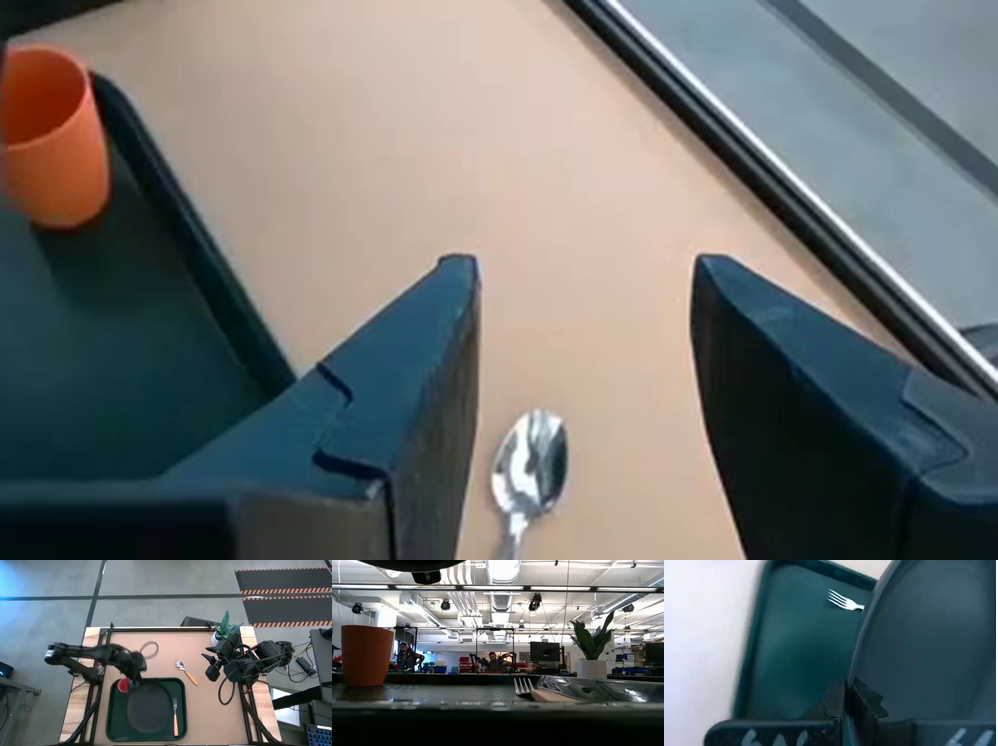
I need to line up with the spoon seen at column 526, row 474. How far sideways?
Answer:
11 mm left
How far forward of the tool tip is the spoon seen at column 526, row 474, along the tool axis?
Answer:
313 mm
